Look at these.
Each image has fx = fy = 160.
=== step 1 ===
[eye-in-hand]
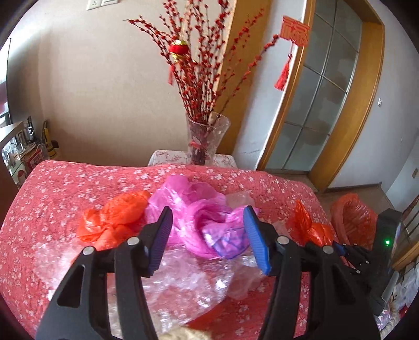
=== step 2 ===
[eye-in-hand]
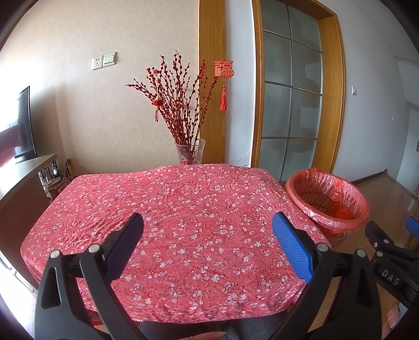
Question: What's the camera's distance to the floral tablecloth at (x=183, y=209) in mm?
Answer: 346

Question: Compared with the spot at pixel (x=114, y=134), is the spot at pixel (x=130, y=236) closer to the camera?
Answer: Yes.

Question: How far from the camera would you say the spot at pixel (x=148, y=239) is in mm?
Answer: 261

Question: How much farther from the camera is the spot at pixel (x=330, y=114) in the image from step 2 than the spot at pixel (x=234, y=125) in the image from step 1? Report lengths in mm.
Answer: 425

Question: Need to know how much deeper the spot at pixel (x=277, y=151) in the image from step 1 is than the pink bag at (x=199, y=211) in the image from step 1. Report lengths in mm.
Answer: 1221

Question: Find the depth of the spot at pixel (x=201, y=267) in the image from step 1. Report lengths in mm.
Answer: 137

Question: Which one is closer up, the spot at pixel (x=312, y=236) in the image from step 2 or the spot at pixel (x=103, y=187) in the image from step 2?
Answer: spot at pixel (x=312, y=236) in the image from step 2

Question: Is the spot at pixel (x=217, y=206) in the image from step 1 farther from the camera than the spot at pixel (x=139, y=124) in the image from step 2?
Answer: No.

